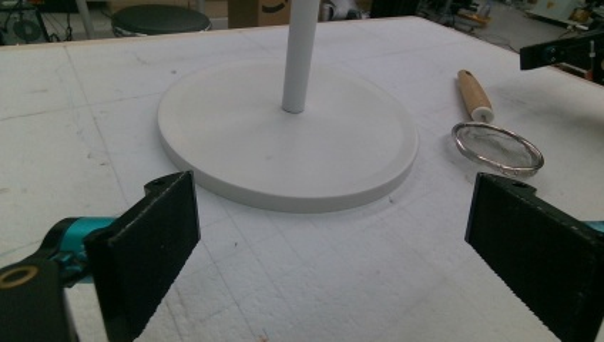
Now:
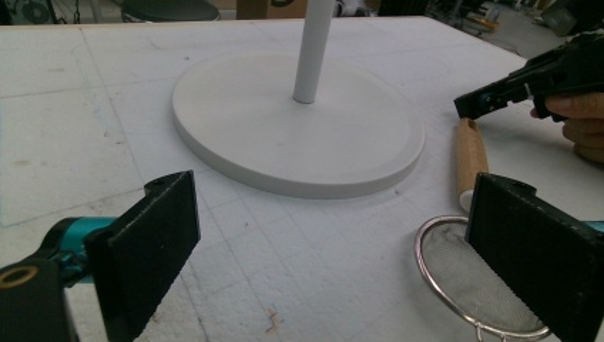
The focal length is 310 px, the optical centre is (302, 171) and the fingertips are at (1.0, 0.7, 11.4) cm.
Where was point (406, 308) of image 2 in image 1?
[404, 325]
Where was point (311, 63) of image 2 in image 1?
[297, 71]
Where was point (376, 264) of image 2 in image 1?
[372, 279]
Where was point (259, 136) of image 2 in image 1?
[248, 149]
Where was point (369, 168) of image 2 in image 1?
[362, 178]
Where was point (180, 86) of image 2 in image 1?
[166, 101]
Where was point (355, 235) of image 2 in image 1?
[349, 250]
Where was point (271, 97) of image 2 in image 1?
[259, 108]
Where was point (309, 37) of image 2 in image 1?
[295, 44]
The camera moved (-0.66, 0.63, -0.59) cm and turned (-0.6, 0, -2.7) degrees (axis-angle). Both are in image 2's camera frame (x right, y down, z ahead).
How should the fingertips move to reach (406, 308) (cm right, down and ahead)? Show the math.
In image 1: (404, 325)
Lens distortion: small
Corrected for the turn = (404, 325) rotated by (0.6, 0, 2.7) degrees = (396, 326)
Parallax in y = 326 − 308 = 18 px
Pixels from centre = 326 − 171 = 155 px
Depth = (focal length × move down − pixels from centre × move ahead) / parallax = (310 × 0.63 − 155 × (-0.59)) / 18 = (195.3 − (-91.45)) / 18 = 286.75 / 18 = 15.9 cm
Right of the camera = (x − centre x) × depth / focal length = (406 − 302) × 15.9 / 310 = 5.3 cm
Down from the camera = (y − centre y) × depth / focal length = (308 − 171) × 15.9 / 310 = 7.0 cm
From the fingertips = (right, down, depth) − fingertips = (5.3, 7.0, 15.9) − (1.0, 0.7, 11.4) = (4.3, 6.3, 4.5) cm
If I closed now, would that point be between the fingertips? no
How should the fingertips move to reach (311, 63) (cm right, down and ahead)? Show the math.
In image 1: (297, 71)
Lens distortion: small
Corrected for the turn = (297, 71) rotated by (0.6, 0, 2.7) degrees = (302, 67)
Parallax in x = 302 − 311 = -9 px, too small to triangulate
Depth ≈ 24.0 cm
Right of the camera = (x − centre x) × depth / focal length = (311 − 302) × 24.0 / 310 = 0.7 cm
Down from the camera = (y − centre y) × depth / focal length = (63 − 171) × 24.0 / 310 = -8.4 cm
From the fingertips = (right, down, depth) − fingertips = (0.7, -8.4, 24.0) − (1.0, 0.7, 11.4) = (-0.3, -9.1, 12.6) cm
If I closed now, would that point be between the fingertips? no
